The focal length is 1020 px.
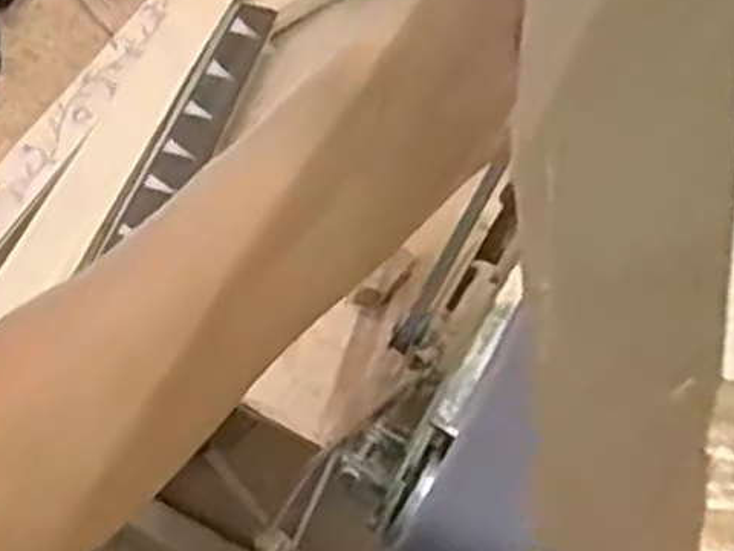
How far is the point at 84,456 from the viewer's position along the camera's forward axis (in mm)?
330

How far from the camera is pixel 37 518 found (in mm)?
329

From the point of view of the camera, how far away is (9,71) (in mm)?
1044

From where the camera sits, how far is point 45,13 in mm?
1111

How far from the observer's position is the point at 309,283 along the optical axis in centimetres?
34.0

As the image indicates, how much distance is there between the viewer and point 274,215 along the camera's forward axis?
1.079 feet

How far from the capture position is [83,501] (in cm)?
33.9

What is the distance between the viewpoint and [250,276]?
0.33 metres

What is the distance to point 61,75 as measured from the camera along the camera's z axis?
42.12 inches
